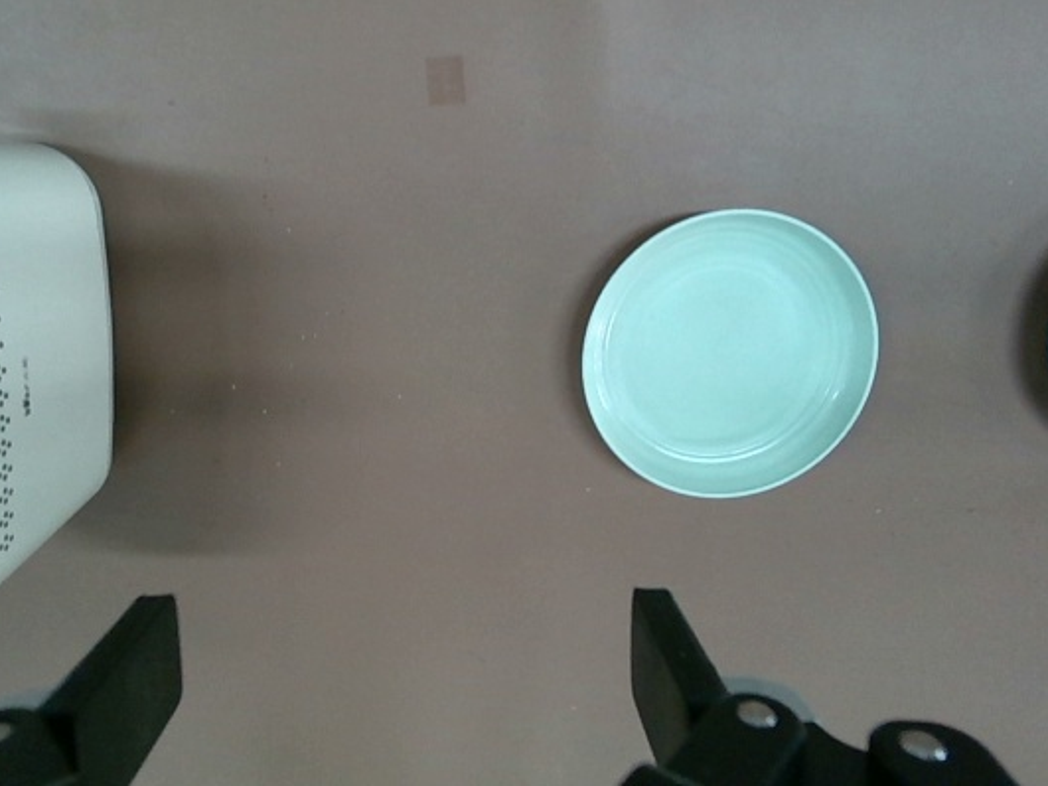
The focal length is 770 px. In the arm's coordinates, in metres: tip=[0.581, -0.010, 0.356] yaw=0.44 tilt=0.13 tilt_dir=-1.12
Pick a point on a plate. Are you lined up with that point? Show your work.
Plate: pixel (731, 342)
Spot straight below the gripper: (442, 294)
Gap right in the picture ~ 0.196 m
Gap up in the picture ~ -0.036 m
Picture right, in the arm's axes = (cos(yaw), sin(yaw)) = (cos(0.44), sin(0.44)) = (0.905, 0.426)
Picture up, in the arm's axes = (-sin(yaw), cos(yaw)) = (-0.426, 0.905)
Move = gap right * picture right + gap up * picture up = 0.196 * (0.905, 0.426) + (-0.036) * (-0.426, 0.905) = (0.193, 0.051) m
Target = tip + move = (0.581, -0.010) + (0.193, 0.051) = (0.774, 0.041) m
Length of the move = sqrt(0.193**2 + 0.051**2) = 0.200 m
Lined up (within 0.02 m)? 0.200 >= 0.02, so no
